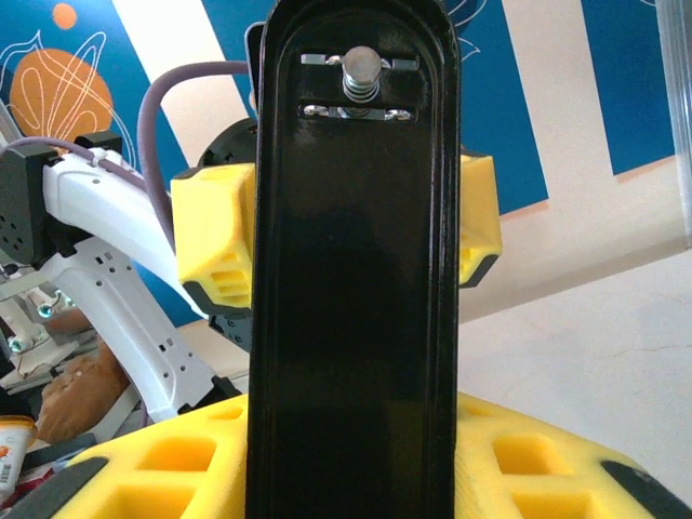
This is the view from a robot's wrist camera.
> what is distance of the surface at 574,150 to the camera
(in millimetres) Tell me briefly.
Depth: 675 mm.
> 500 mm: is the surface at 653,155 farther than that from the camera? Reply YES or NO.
YES
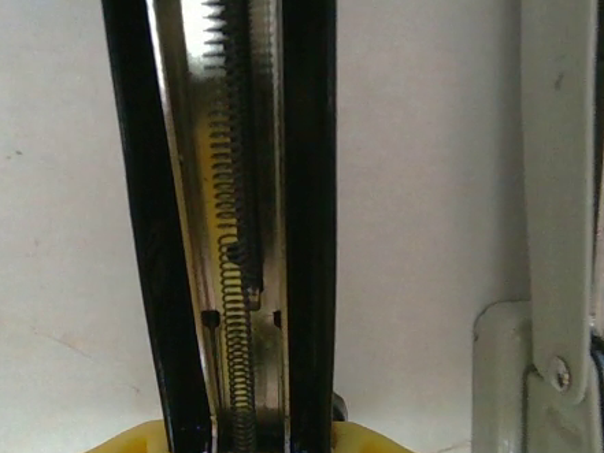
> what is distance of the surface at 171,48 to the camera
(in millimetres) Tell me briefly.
Depth: 60 mm.
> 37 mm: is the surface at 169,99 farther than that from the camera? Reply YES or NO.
YES
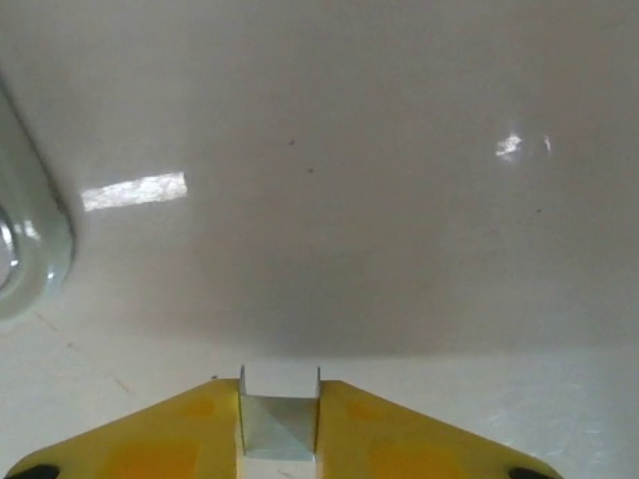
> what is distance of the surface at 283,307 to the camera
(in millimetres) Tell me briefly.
Depth: 98 mm.
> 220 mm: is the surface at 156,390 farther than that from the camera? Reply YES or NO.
NO
